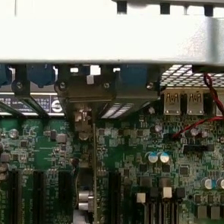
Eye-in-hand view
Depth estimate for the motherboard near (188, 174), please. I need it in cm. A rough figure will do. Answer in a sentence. The motherboard near (188, 174) sits 25 cm from the camera.
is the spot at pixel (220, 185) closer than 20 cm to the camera no
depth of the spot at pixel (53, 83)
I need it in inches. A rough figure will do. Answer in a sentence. The spot at pixel (53, 83) is at a depth of 5 in.
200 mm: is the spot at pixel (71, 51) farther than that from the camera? no
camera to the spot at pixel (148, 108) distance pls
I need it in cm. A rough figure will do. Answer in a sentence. The depth of the spot at pixel (148, 108) is 25 cm.
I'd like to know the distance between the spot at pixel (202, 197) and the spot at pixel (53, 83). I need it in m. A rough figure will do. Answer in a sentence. The spot at pixel (53, 83) lies at a distance from the spot at pixel (202, 197) of about 0.17 m.
